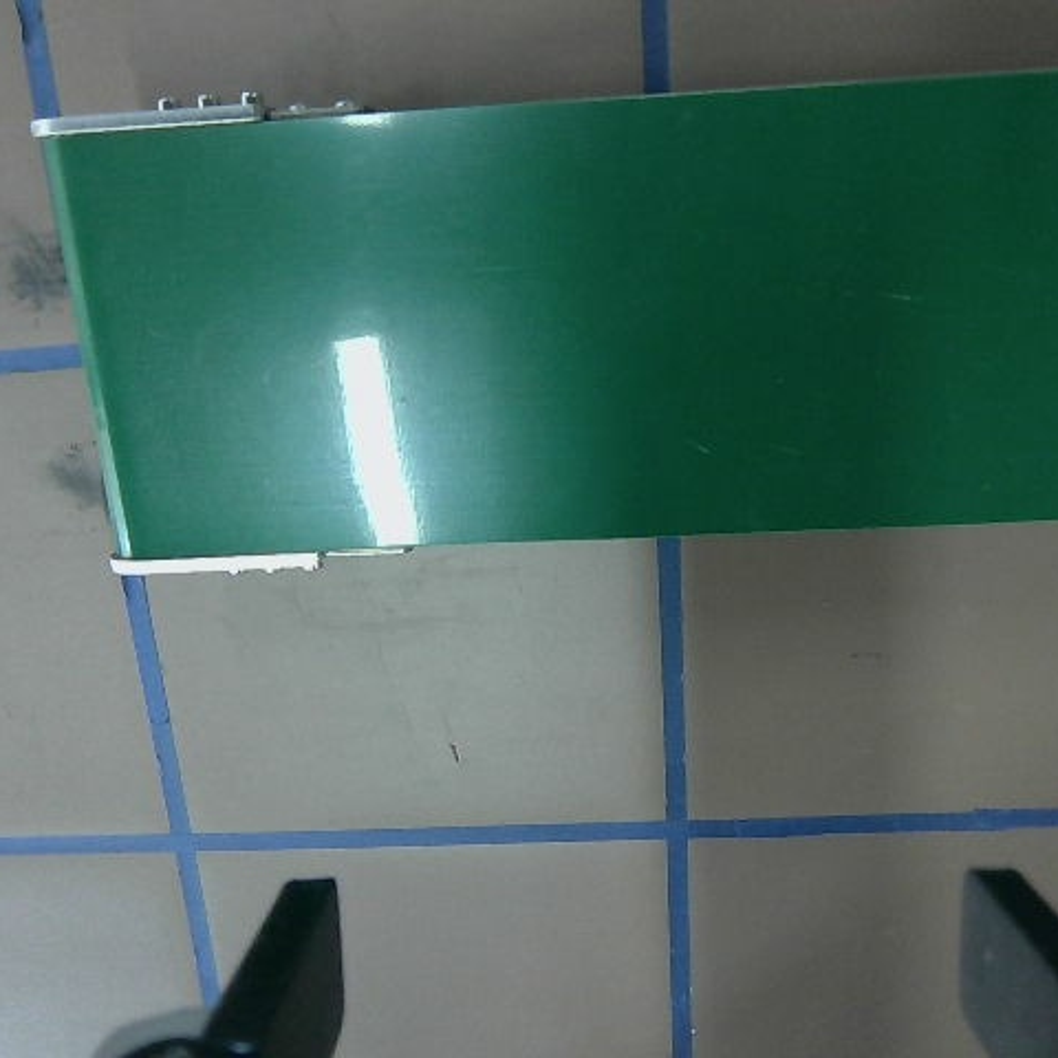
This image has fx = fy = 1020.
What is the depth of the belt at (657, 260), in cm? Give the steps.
Actual size ≈ 14.9 cm
Edges: (649, 98), (672, 534)
Size in pixels = √((672 − 649)² + (534 − 98)²) = 437 px
Depth = focal length × actual size ÷ size in pixels = 1020 × 14.9 ÷ 437 = 34.8 cm
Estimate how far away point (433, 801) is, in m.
0.49
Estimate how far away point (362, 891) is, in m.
0.50
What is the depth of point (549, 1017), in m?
0.52
